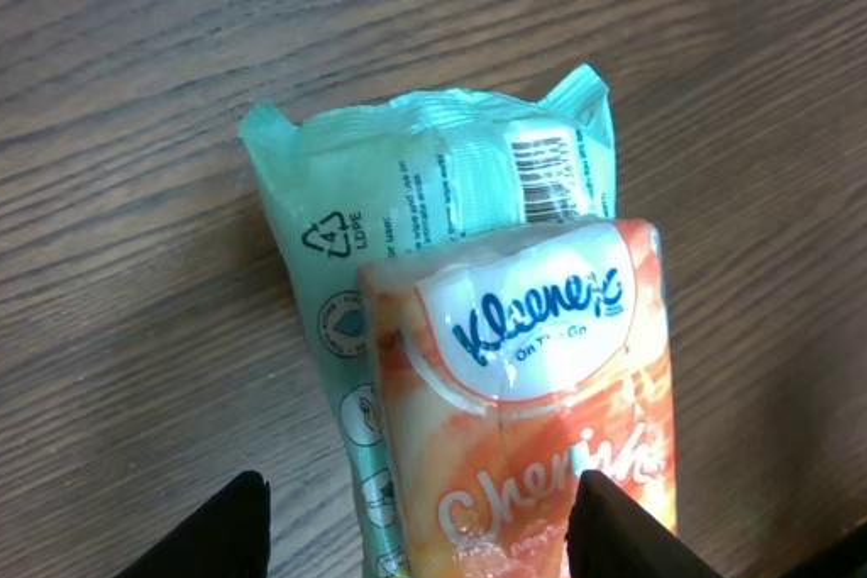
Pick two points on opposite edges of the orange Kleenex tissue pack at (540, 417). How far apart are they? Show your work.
Actual span ≈ 5.5 cm
Edge pixels: (387, 436), (671, 401)
Span in the image = √((671 − 387)² + (436 − 401)²) = 286 px
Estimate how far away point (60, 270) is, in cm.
18.6
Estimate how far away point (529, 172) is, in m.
0.117
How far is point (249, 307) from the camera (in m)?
0.206
